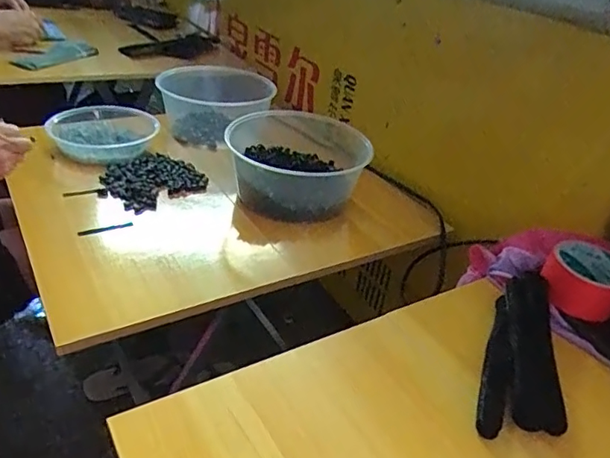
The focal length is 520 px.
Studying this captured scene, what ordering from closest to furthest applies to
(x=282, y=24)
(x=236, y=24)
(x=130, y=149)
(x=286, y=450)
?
1. (x=286, y=450)
2. (x=130, y=149)
3. (x=282, y=24)
4. (x=236, y=24)

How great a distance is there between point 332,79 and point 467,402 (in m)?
0.805

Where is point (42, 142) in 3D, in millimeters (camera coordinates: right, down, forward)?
(-461, -152, 905)

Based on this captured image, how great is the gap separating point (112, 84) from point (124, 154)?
66.1 cm

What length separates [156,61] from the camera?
1.334 m

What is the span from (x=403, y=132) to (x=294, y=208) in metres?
0.386

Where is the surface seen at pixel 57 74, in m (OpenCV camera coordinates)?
(-0.545, -0.340, 1.135)

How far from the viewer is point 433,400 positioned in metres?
0.468

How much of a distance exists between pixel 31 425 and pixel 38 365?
18.2cm

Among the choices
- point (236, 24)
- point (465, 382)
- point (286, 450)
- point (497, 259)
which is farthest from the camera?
point (236, 24)

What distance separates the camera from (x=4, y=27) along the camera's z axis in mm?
1308

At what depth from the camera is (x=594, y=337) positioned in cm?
56.4

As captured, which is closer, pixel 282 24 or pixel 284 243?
pixel 284 243

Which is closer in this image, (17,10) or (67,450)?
(67,450)

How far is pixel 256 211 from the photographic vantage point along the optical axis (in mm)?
814

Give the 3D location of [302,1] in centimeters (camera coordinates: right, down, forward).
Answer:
(-0.6, -51.6, 117.4)

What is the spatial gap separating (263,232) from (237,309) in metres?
0.217

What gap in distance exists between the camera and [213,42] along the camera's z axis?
5.132 ft

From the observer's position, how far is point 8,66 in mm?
1252

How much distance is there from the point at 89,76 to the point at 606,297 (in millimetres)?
1106

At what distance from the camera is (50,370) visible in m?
1.178

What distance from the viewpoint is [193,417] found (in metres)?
0.439

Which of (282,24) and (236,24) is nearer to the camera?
(282,24)
